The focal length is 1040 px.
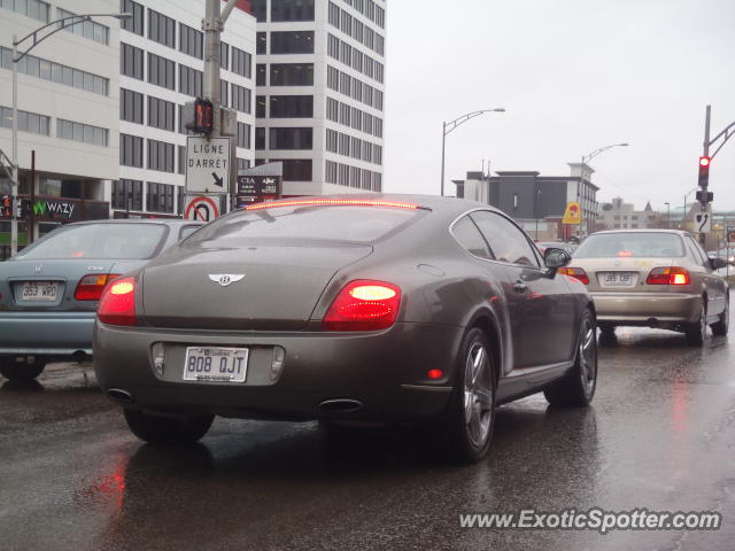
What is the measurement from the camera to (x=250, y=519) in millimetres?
4355

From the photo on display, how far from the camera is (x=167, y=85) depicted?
73.2 m

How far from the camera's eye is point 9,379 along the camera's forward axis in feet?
30.3

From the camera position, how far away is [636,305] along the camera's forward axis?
12.9 metres

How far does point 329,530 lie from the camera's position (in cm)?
418

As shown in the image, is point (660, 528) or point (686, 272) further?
point (686, 272)

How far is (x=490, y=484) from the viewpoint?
16.6ft

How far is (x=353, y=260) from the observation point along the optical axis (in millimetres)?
5188

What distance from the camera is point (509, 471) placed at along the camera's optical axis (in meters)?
5.41

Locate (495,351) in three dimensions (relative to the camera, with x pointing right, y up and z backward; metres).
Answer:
(0.73, -0.43, -5.93)

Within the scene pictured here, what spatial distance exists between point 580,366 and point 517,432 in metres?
1.22

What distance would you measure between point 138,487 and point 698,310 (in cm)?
968

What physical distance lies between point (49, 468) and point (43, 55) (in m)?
56.2

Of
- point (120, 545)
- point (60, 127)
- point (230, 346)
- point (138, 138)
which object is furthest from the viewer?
point (138, 138)

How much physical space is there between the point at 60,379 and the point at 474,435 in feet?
16.6

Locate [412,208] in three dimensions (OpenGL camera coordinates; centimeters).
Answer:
(26, 39, -609)

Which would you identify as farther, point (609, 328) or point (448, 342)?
point (609, 328)

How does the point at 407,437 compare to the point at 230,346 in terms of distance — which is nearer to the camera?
the point at 230,346

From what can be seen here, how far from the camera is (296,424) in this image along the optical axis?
22.1 feet

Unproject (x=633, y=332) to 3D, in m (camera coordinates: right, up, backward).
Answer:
(4.03, -0.86, -15.79)

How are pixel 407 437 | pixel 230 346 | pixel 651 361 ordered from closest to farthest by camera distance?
pixel 230 346 → pixel 407 437 → pixel 651 361

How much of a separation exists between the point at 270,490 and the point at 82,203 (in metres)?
58.5

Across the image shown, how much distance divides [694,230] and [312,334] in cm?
3252
